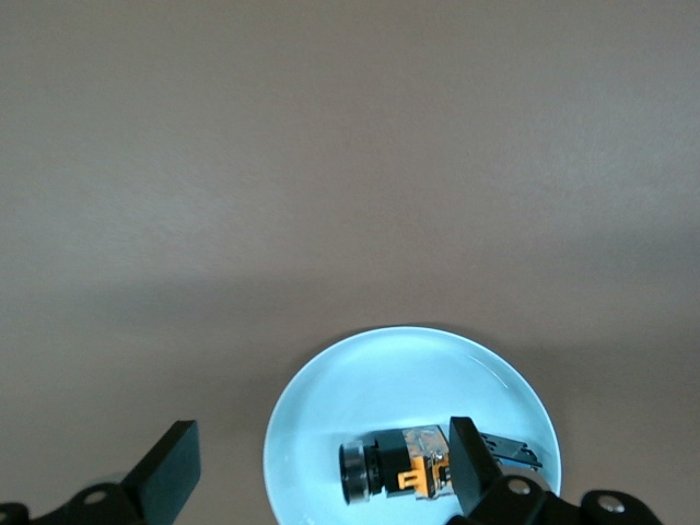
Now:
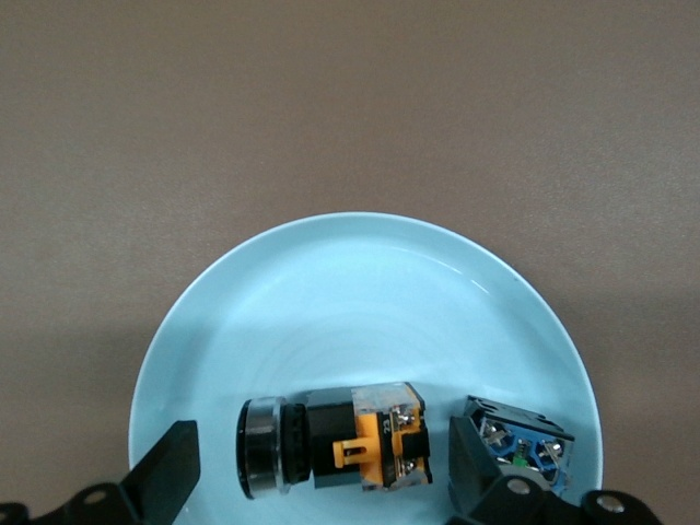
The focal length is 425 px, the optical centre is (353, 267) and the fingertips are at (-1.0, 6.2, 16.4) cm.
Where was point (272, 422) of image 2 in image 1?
[360, 460]
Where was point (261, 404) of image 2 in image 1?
[351, 446]
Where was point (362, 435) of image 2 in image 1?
[415, 469]
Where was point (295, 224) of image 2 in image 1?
[366, 334]
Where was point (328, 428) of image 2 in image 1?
[394, 464]
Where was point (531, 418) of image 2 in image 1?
[517, 449]
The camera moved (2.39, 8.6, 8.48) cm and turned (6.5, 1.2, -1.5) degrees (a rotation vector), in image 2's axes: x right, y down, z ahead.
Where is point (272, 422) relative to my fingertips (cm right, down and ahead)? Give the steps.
Match in image 1: (360, 460)
Lens distortion: small
With the camera's turn undone = (360, 460) rotated by (-6.5, -1.2, 1.5) degrees = (345, 522)
Disparity in y = 522 - 422 = 100 px
Pixels from centre = 522 - 267 = 255 px
Depth = (focal length * move down - pixels from centre * move ahead) / disparity = (425 * 8.6 - 255 * 8.48) / 100 = (3655 - 2162.4) / 100 = 1492.6 / 100 = 14.9 cm
Right of the camera = (x - centre x) * depth / focal length = (272 - 353) * 14.9 / 425 = -2.8 cm
Down from the camera = (y - centre y) * depth / focal length = (422 - 267) * 14.9 / 425 = 5.4 cm
From the fingertips = (right, down, depth) - fingertips = (-2.8, 5.4, 14.9) - (-1.0, 6.2, 16.4) = (-1.8, -0.8, -1.5) cm
Between the fingers? yes
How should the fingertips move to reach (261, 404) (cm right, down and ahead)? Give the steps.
Match in image 1: (351, 446)
Lens distortion: small
With the camera's turn undone = (351, 446) rotated by (-6.5, -1.2, 1.5) degrees = (336, 506)
Disparity in y = 506 - 404 = 102 px
Pixels from centre = 506 - 267 = 239 px
Depth = (focal length * move down - pixels from centre * move ahead) / disparity = (425 * 8.6 - 239 * 8.48) / 102 = (3655 - 2026.72) / 102 = 1628.28 / 102 = 16.0 cm
Right of the camera = (x - centre x) * depth / focal length = (261 - 353) * 16.0 / 425 = -3.5 cm
Down from the camera = (y - centre y) * depth / focal length = (404 - 267) * 16.0 / 425 = 5.2 cm
From the fingertips = (right, down, depth) - fingertips = (-3.5, 5.2, 16.0) - (-1.0, 6.2, 16.4) = (-2.5, -1.0, -0.4) cm
Between the fingers? maybe
